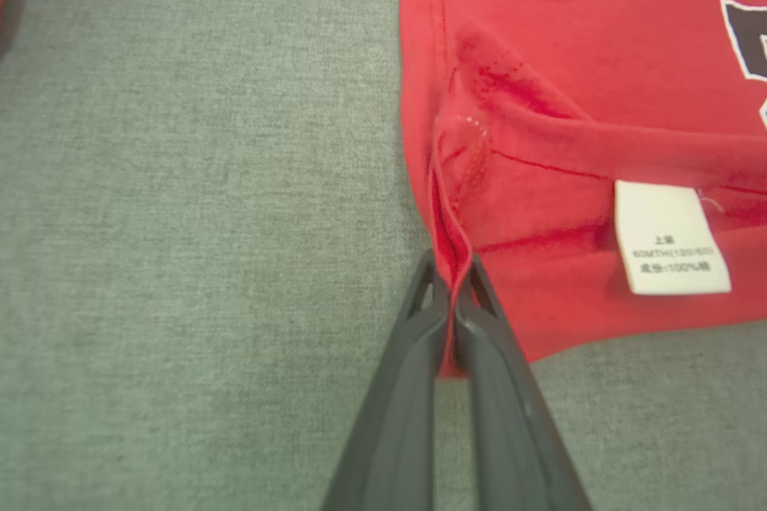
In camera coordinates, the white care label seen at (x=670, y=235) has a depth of 10.9 centimetres.
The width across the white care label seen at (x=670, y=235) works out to 2.8 centimetres.
